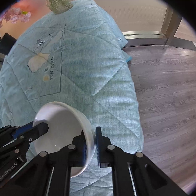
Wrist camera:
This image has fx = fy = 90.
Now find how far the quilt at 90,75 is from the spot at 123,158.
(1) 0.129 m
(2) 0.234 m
(1) 0.129 m

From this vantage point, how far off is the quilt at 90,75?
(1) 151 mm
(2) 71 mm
(1) 151 mm

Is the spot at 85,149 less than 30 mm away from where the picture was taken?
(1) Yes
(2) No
(2) No

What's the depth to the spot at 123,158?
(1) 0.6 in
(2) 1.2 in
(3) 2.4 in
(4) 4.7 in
(3) 2.4 in

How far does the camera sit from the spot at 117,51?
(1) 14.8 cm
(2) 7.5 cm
(1) 14.8 cm

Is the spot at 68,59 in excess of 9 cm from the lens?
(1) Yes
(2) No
(1) Yes

